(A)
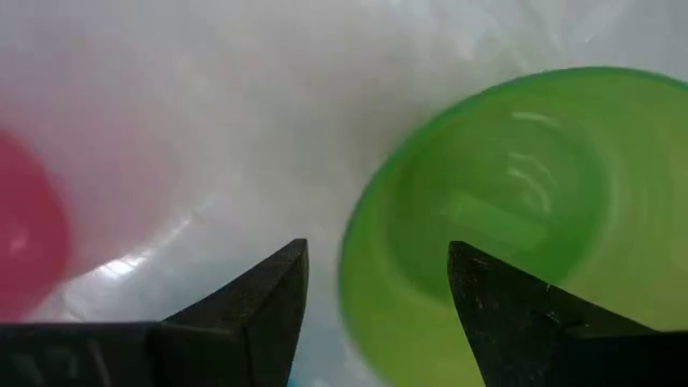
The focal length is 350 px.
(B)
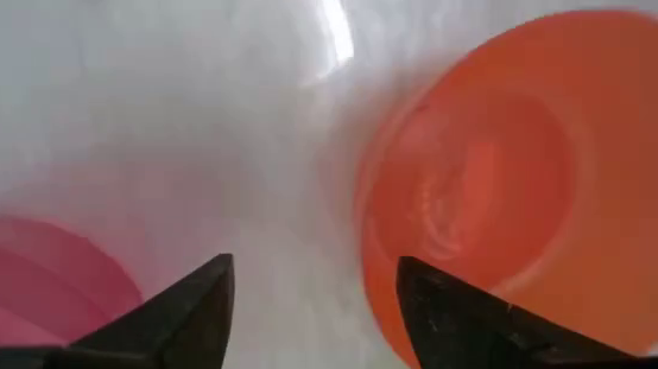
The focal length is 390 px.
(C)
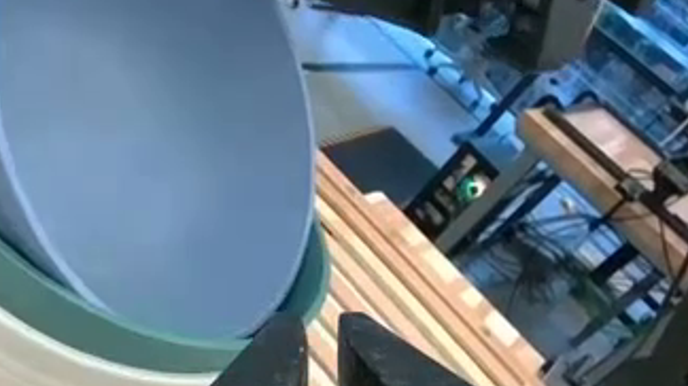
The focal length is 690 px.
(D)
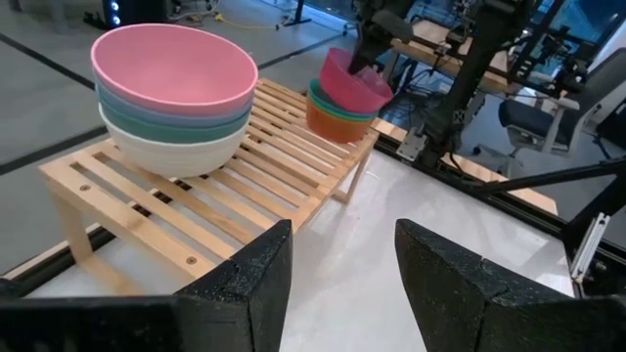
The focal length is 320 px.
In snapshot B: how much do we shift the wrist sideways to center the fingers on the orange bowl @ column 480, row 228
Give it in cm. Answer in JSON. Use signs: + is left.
{"left_cm": -7.7}
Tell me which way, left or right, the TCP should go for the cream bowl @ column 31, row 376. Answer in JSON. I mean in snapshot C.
{"value": "left"}
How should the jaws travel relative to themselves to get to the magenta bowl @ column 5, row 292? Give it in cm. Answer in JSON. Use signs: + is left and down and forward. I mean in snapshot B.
{"left_cm": 12.0, "down_cm": 2.9, "forward_cm": 3.3}
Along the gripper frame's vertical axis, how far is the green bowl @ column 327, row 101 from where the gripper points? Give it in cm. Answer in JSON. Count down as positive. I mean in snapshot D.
{"down_cm": -0.3}
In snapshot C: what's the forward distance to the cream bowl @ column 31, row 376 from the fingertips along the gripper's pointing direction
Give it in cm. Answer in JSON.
{"value_cm": 7.2}
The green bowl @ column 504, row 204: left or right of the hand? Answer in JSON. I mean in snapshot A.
{"value": "right"}
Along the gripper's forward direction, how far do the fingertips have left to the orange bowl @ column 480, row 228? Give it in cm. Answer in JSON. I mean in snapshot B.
{"value_cm": 6.0}
